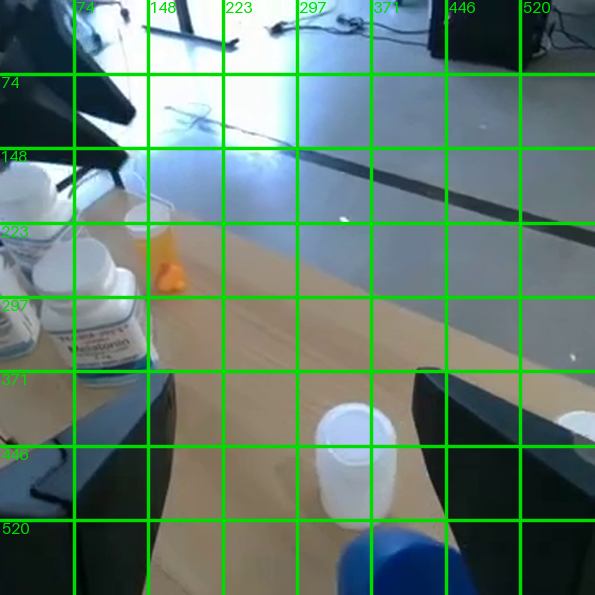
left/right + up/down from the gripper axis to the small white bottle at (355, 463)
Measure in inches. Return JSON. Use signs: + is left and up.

{"left_in": -1.1, "up_in": -2.9}

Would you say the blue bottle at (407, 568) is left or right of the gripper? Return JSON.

{"value": "right"}

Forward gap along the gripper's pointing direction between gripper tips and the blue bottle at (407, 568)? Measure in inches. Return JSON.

{"value_in": 0.7}

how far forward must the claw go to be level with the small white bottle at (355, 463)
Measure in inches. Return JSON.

{"value_in": 2.8}

